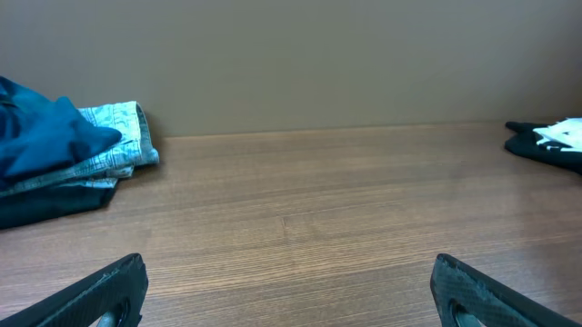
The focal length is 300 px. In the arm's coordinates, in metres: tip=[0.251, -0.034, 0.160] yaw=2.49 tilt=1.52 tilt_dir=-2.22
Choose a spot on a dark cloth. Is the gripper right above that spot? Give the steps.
Dark cloth: pixel (45, 203)
Going straight down, the gripper lands: below the image
Offset right in the image ≈ -0.299 m
Offset up in the image ≈ 0.224 m
Image right, in the arm's axes = (cos(yaw), sin(yaw)) = (cos(2.49), sin(2.49)) = (-0.795, 0.606)
Image up, in the arm's axes = (-sin(yaw), cos(yaw)) = (-0.606, -0.795)
Move = offset right * image right + offset up * image up = -0.299 * (-0.795, 0.606) + 0.224 * (-0.606, -0.795) = (0.102, -0.359) m
New position = tip + move = (0.251, -0.034) + (0.102, -0.359) = (0.353, -0.393) m
Length of the move = sqrt(0.102^2 + (-0.359)^2) = 0.373 m
Lined up (within 0.02 m)? 0.373 >= 0.02, so no
